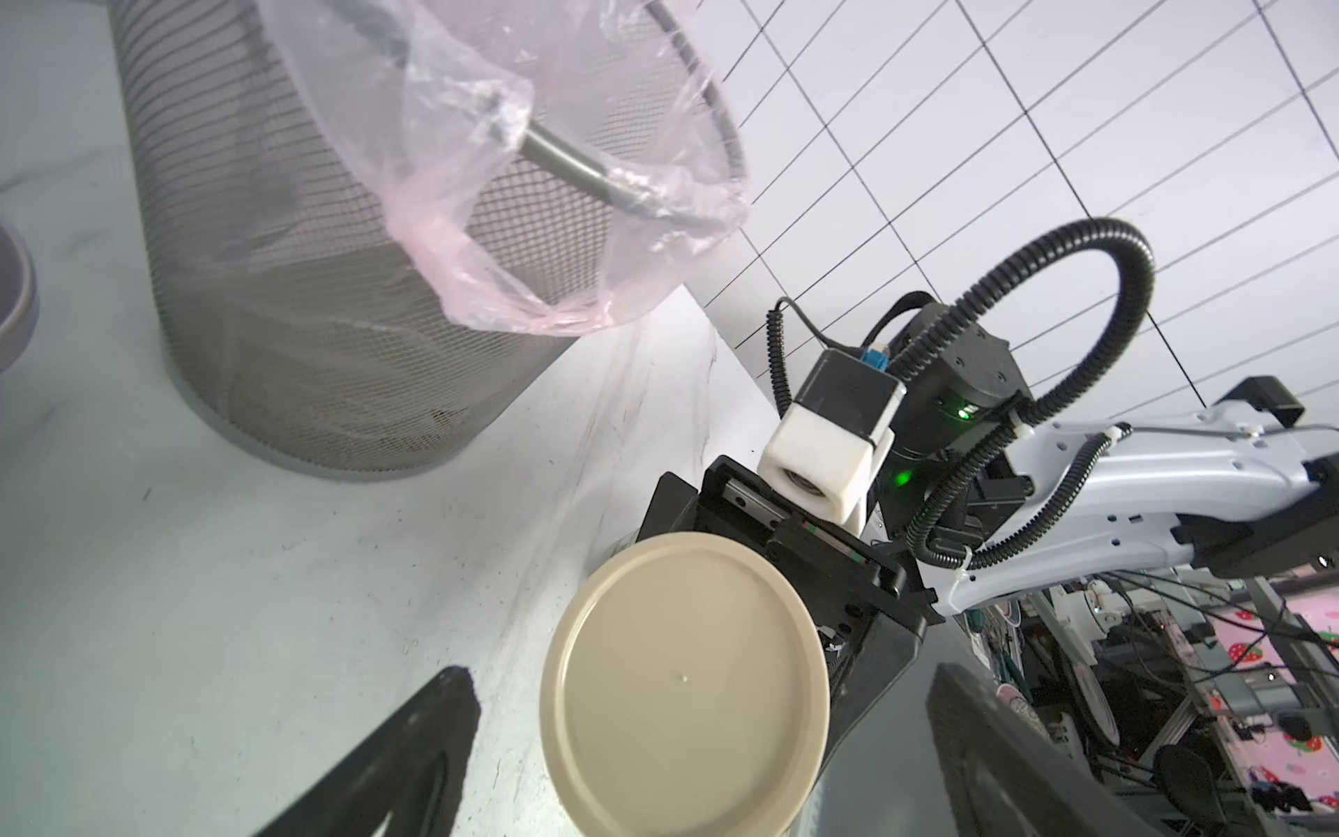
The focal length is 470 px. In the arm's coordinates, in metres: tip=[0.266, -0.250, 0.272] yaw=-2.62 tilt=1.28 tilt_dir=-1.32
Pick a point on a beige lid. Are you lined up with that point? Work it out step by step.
Beige lid: at (684, 689)
Where the gripper would land if lowered straight down: (558, 727)
Gap right in the image: about 0.025 m
Gap up in the image: about 0.009 m
Image right, in the arm's axes = (cos(yaw), sin(yaw)) = (cos(-2.62), sin(-2.62)) = (-0.867, -0.498)
Image up, in the arm's axes = (-sin(yaw), cos(yaw)) = (0.498, -0.867)
Move = gap right * image right + gap up * image up = 0.025 * (-0.867, -0.498) + 0.009 * (0.498, -0.867) = (-0.017, -0.020) m
New position = tip + move = (0.266, -0.250) + (-0.017, -0.020) = (0.249, -0.270) m
Length of the move = sqrt((-0.017)^2 + (-0.020)^2) = 0.026 m
Lined up (within 0.02 m)? 0.026 >= 0.02, so no
